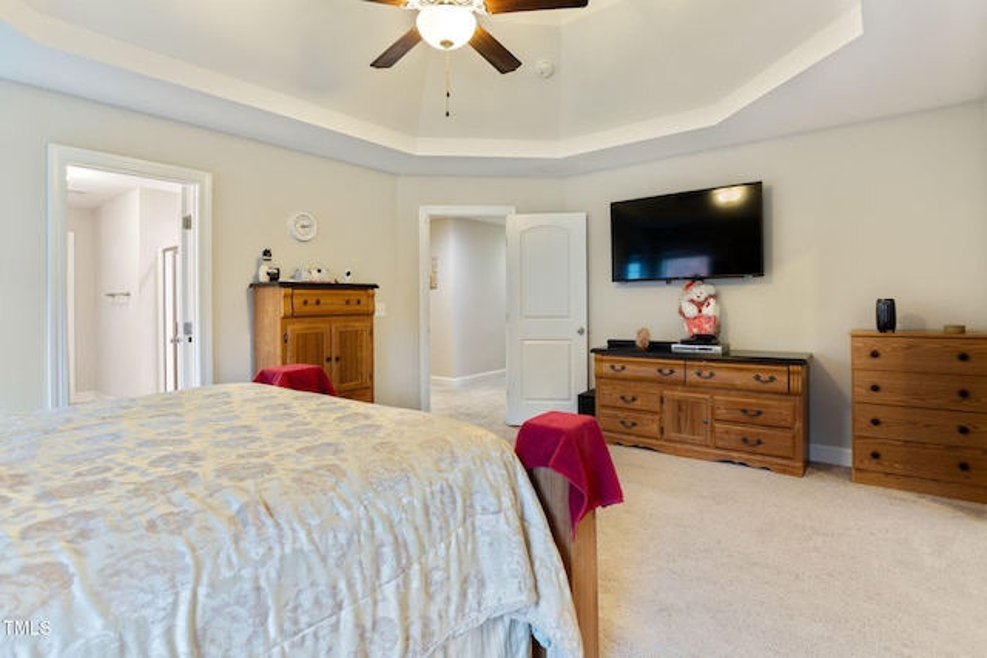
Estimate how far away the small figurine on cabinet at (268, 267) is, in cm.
377.0
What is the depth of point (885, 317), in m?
3.113
